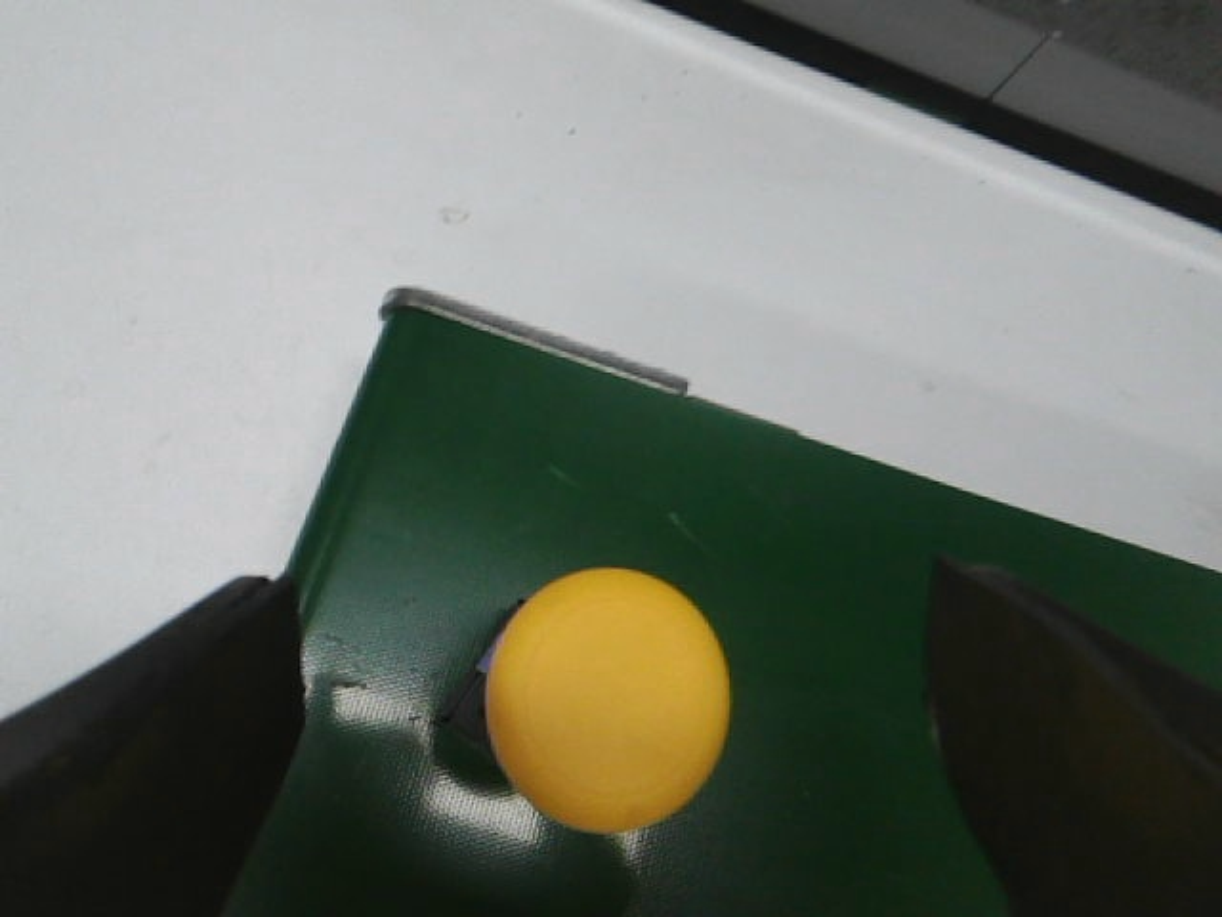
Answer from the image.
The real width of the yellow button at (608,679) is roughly 3.6 centimetres.
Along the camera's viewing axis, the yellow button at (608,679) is 13.6 centimetres out.
